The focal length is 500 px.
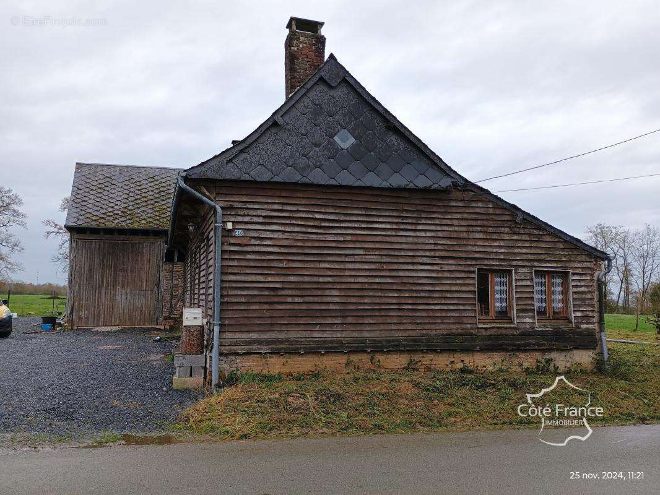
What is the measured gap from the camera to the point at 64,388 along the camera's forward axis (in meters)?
8.83

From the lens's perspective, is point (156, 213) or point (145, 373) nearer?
point (145, 373)

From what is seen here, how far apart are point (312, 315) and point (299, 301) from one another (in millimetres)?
372

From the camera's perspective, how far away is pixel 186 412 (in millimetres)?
7312

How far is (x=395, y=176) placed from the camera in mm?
10234

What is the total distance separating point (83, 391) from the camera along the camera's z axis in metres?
8.56

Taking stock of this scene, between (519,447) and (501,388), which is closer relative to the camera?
(519,447)

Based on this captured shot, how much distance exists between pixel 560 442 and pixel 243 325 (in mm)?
5434

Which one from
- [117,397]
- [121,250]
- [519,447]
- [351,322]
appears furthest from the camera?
[121,250]

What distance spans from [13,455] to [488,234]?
354 inches

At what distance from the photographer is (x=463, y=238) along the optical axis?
34.7 feet

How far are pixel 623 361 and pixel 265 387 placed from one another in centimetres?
902

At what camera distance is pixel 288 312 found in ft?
31.0

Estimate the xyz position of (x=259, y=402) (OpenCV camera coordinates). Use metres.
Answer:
(-1.09, 2.38, 7.70)

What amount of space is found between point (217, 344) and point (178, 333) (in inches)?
420

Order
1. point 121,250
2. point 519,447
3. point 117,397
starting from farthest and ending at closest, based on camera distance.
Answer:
1. point 121,250
2. point 117,397
3. point 519,447

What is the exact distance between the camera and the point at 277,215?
9.59 metres

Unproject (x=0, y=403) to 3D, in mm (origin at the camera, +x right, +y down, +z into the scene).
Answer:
(-5062, 2395, 7707)

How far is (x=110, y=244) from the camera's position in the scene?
20.3 meters

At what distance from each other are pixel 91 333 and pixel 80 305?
197 cm

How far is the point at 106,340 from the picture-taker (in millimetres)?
16500

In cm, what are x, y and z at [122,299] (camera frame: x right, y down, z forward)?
(-838, 208, 2020)

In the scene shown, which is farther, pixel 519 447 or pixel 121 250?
pixel 121 250
